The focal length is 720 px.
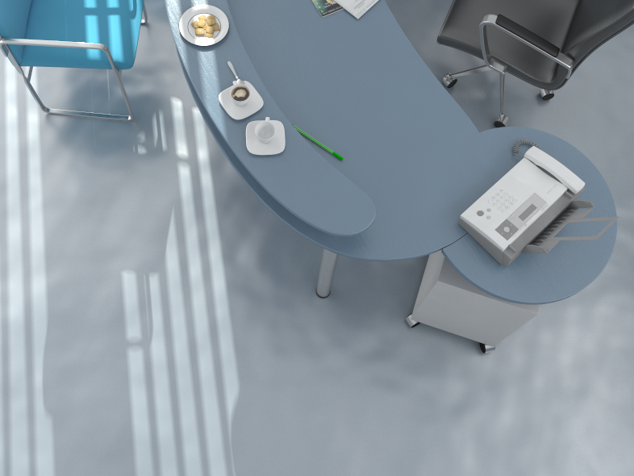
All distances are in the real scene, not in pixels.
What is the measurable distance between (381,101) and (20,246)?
1.62 meters

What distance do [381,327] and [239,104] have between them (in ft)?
3.88

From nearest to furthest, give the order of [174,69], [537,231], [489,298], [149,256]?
1. [537,231]
2. [489,298]
3. [149,256]
4. [174,69]

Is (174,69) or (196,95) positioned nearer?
(196,95)

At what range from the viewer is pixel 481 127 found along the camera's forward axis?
10.8 feet

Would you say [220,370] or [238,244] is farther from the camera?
[238,244]

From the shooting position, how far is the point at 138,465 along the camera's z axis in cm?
271

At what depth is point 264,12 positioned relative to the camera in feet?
8.30

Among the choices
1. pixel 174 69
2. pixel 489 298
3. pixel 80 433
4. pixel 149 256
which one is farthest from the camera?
pixel 174 69

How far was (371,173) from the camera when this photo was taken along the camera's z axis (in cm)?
233

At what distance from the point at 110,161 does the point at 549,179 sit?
73.2 inches

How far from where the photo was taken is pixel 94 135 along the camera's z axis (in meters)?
3.17

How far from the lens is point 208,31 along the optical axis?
2311mm

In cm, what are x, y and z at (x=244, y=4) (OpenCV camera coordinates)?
(-26, -83, 254)

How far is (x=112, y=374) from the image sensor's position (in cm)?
282

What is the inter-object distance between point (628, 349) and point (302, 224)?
1598 mm

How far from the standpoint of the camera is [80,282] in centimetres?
294

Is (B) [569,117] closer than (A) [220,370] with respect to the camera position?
No

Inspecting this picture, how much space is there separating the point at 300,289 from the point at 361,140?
83 centimetres

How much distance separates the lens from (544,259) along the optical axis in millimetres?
2257

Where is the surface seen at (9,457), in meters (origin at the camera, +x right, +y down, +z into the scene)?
(-1.14, 0.81, 2.70)

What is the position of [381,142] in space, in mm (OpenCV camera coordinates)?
(214, -318, 2373)

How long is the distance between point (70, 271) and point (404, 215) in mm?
1465
